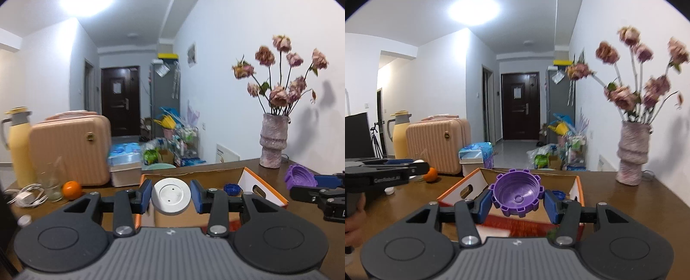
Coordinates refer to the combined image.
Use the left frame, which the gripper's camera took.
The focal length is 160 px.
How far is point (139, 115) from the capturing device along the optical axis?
471.0 centimetres

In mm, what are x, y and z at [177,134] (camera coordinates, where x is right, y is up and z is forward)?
(76, 132, 2367)

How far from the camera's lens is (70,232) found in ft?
0.160

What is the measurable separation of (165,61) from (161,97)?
2.484 feet

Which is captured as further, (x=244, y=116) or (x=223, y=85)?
(x=223, y=85)

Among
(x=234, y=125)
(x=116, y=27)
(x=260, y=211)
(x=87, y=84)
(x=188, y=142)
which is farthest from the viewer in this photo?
(x=87, y=84)

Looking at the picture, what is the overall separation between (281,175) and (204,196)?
63.2 cm

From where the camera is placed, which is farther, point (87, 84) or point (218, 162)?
point (87, 84)

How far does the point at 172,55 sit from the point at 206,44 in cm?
148.6

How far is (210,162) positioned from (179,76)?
190.3 cm

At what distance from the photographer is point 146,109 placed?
4711 mm

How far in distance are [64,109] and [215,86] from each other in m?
2.342

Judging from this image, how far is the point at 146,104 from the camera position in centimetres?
467.6

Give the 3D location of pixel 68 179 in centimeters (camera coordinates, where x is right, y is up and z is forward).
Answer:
(-35.5, -12.1, 46.1)

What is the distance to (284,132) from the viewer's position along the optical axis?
57.2 centimetres

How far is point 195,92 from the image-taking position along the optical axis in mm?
2211

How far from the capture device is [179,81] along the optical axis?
297.3cm

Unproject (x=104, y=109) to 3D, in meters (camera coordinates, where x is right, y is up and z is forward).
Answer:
(-1.995, 1.021, 4.424)

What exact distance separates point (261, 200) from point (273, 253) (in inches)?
1.89

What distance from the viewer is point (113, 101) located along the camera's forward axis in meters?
4.424

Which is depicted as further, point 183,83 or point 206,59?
point 183,83

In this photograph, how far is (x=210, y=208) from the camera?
10.0cm

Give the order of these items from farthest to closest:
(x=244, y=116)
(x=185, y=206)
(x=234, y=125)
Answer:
(x=234, y=125), (x=244, y=116), (x=185, y=206)
